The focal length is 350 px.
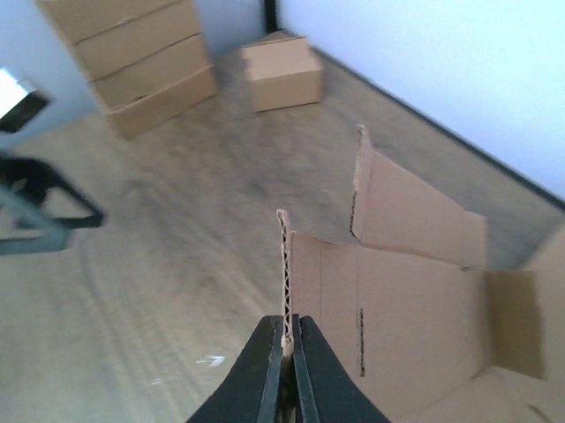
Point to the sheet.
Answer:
(415, 308)

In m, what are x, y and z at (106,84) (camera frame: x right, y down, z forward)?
(-0.252, -0.184, 0.493)

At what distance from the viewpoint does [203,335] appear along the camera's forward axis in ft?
1.208

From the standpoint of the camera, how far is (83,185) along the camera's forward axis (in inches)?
19.92

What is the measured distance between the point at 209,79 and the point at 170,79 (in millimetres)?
69

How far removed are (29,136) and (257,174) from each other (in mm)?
428

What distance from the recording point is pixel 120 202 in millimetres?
483

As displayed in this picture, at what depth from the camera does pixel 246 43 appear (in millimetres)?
786

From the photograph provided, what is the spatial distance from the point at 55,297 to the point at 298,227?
0.304 meters

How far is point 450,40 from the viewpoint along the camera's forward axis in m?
0.463

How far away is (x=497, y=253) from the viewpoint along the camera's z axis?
0.402m

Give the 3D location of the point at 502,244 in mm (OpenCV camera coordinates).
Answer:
(266, 40, 408)

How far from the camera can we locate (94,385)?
345mm

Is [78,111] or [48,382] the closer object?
[48,382]

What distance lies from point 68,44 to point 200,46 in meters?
0.189

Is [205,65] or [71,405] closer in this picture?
[71,405]

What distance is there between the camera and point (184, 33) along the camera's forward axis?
1.705ft

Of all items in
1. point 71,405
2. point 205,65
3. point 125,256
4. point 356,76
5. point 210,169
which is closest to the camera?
point 71,405
